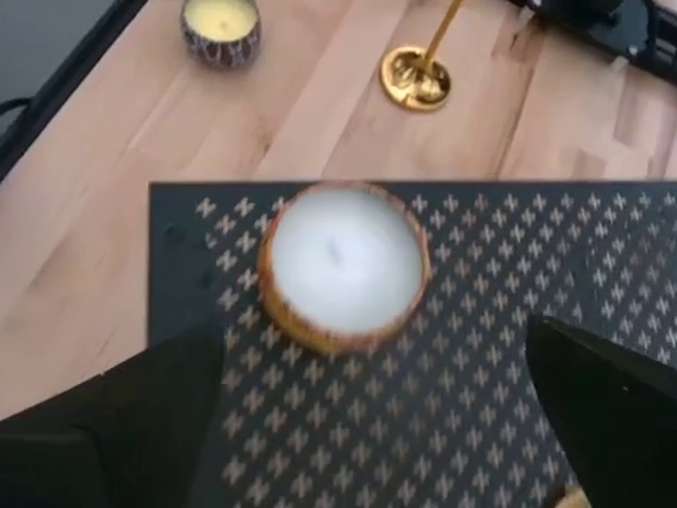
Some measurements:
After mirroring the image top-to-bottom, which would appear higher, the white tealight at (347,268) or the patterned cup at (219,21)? The white tealight.
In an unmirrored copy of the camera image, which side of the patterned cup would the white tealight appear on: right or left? Right.
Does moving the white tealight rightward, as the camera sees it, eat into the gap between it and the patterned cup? No.
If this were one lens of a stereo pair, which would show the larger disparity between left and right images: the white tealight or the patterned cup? The white tealight.
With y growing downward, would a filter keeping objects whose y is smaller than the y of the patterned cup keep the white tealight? No.
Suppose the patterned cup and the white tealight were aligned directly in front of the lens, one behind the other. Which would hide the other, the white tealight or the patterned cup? The white tealight.
